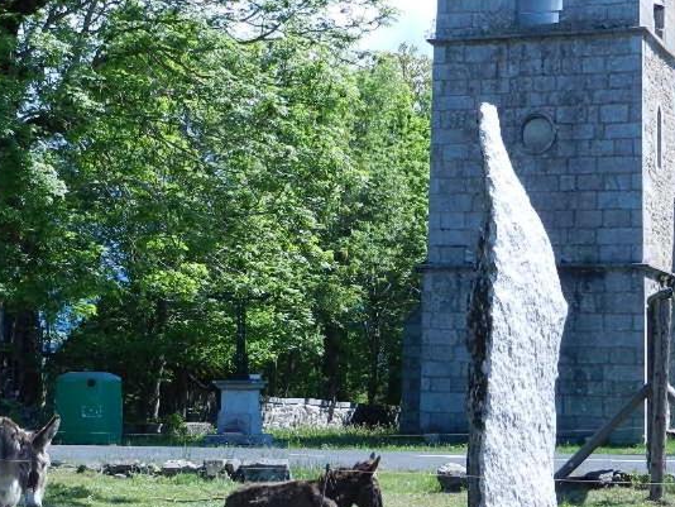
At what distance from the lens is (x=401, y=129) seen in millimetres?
48616

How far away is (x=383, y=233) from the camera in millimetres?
42330

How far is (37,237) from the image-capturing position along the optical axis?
721 inches

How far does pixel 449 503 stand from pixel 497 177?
19.7ft

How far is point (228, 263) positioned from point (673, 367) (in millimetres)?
14649

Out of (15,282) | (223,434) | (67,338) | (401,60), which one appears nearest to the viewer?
(15,282)

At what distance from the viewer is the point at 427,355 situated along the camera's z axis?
3065cm

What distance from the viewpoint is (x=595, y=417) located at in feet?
96.8

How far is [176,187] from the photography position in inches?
771

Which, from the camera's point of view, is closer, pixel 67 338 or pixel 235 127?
pixel 235 127

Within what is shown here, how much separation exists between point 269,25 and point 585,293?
1198 centimetres

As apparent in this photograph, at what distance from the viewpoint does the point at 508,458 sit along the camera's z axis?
37.5 ft

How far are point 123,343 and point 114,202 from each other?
16654mm

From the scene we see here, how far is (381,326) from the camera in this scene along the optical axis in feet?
143

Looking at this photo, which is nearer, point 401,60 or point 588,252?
point 588,252

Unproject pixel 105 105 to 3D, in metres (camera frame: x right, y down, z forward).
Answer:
(-3.13, -2.00, 18.95)

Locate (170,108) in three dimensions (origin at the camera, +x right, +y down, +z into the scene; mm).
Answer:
(-2320, -2012, 19468)

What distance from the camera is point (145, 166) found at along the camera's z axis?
783 inches

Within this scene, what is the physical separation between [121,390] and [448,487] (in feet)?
51.6

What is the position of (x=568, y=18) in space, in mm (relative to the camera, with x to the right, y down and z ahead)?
(5041, -5139, 30946)

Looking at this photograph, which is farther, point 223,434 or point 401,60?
point 401,60

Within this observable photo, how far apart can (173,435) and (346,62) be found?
1296 cm

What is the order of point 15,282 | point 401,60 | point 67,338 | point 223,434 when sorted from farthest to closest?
point 401,60
point 67,338
point 223,434
point 15,282
